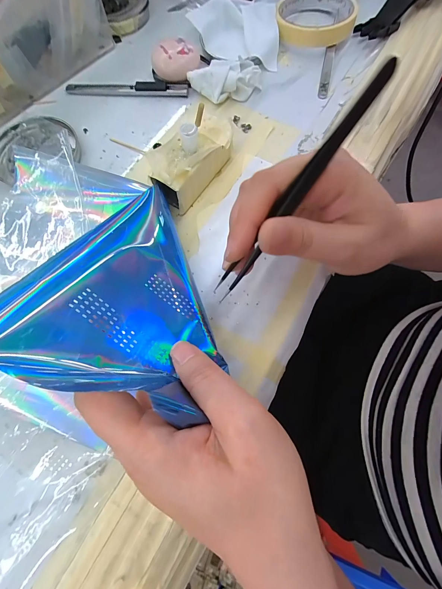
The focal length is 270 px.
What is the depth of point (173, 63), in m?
0.262
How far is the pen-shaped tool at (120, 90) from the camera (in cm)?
27.6
